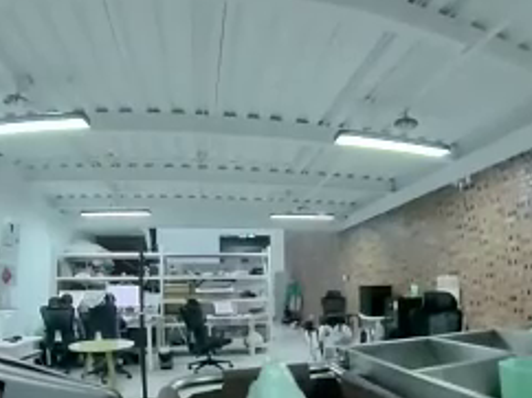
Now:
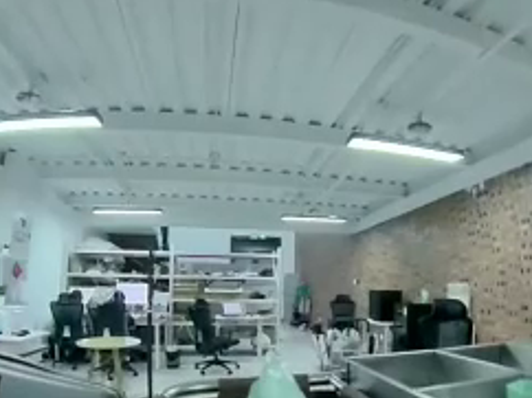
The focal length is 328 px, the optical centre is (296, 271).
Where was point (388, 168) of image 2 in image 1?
[375, 164]
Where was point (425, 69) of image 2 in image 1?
[410, 65]
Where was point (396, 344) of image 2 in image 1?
[388, 336]
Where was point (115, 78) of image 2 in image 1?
[102, 79]
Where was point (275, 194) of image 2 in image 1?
[263, 193]
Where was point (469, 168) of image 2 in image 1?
[455, 162]
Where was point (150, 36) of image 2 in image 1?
[137, 37]
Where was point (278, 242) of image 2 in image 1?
[267, 241]
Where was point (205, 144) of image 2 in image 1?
[193, 143]
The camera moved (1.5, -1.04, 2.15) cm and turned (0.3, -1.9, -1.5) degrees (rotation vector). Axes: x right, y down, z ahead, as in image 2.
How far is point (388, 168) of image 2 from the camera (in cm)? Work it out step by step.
Same point in image 1: (375, 164)
Lens distortion: small
With the camera's turn undone = (375, 164) rotated by (-0.3, 1.9, 1.5) degrees = (389, 167)
Parallax in x = 389 − 388 = 1 px, too small to triangulate
Depth ≈ 420.1 cm
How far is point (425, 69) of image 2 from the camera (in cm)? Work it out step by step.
Same point in image 1: (410, 65)
Lens distortion: too large to triangulate
Depth ≈ 217.8 cm
